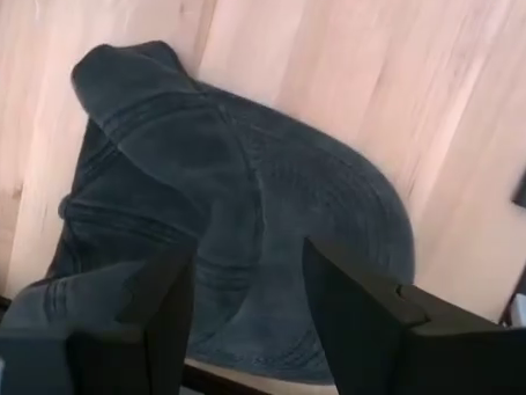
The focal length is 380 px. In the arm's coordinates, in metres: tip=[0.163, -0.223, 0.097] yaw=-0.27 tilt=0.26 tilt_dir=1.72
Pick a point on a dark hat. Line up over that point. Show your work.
Dark hat: at (207, 170)
Where the gripper would land: (255, 212)
Offset right in the picture ≈ -0.023 m
Offset up in the picture ≈ 0.020 m
Picture right, in the arm's axes = (cos(yaw), sin(yaw)) = (cos(-0.27), sin(-0.27)) = (0.964, -0.267)
Picture up, in the arm's axes = (-sin(yaw), cos(yaw)) = (0.267, 0.964)
Move = offset right × picture right + offset up × picture up = -0.023 × (0.964, -0.267) + 0.020 × (0.267, 0.964) = (-0.017, 0.025) m
Target = tip + move = (0.163, -0.223) + (-0.017, 0.025) = (0.146, -0.198) m
Distance to move = √((-0.017)² + 0.025²) = 0.030 m
Lined up to begin with (within 0.02 m)? 0.030 ≥ 0.02, so no
